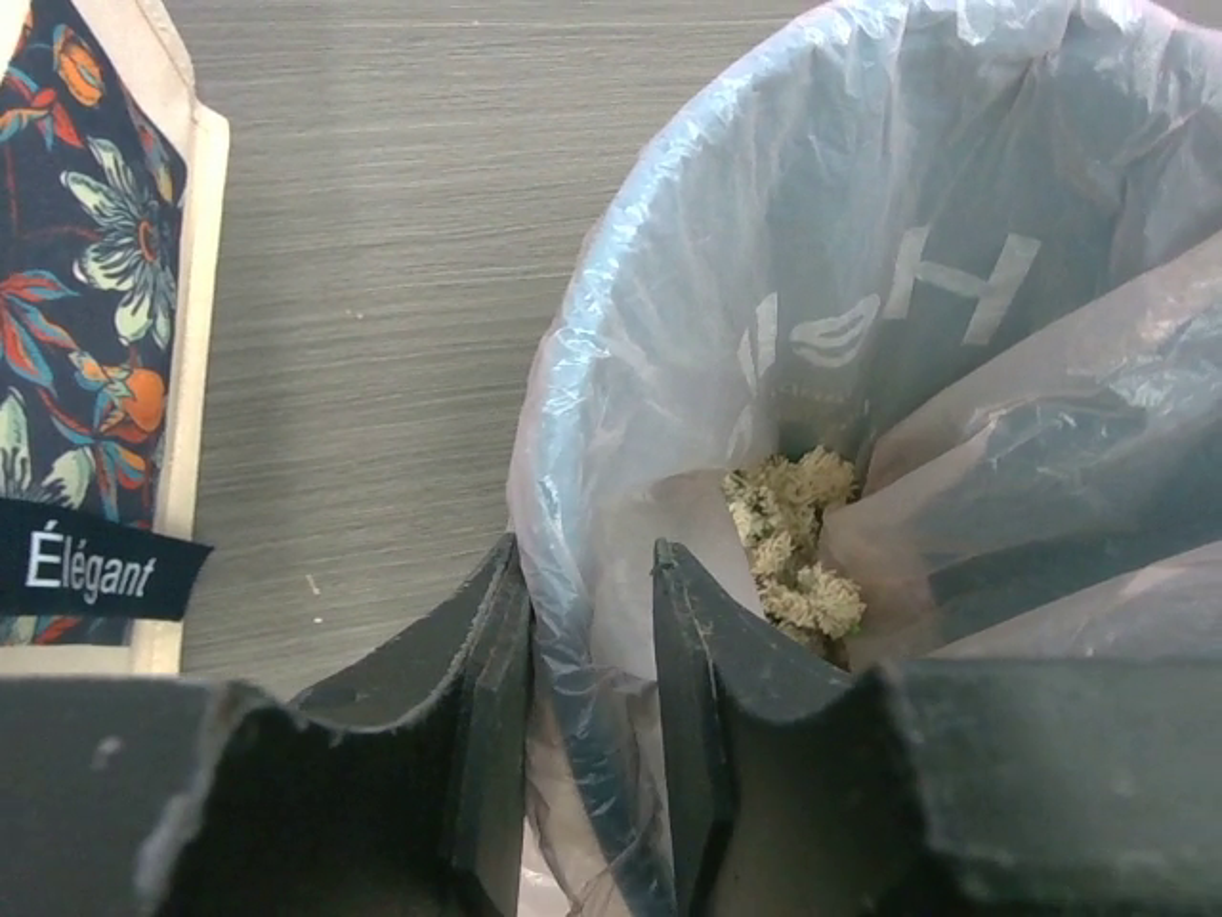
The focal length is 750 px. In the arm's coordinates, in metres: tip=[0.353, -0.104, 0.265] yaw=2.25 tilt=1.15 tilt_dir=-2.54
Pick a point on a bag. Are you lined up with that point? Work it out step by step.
Bag: at (905, 190)
Going straight down, the gripper lands at: (516, 624)
Offset right in the picture ≈ 0.085 m
Offset up in the picture ≈ 0.101 m
Picture right, in the arm's axes = (cos(yaw), sin(yaw)) = (cos(2.25), sin(2.25)) = (-0.628, 0.778)
Picture up, in the arm's axes = (-sin(yaw), cos(yaw)) = (-0.778, -0.628)
Move = offset right × picture right + offset up × picture up = 0.085 × (-0.628, 0.778) + 0.101 × (-0.778, -0.628) = (-0.132, 0.003) m
Target = tip + move = (0.353, -0.104) + (-0.132, 0.003) = (0.221, -0.101) m
Distance to move = √((-0.132)² + 0.003²) = 0.132 m
Lined up (within 0.02 m)? 0.132 ≥ 0.02, so no
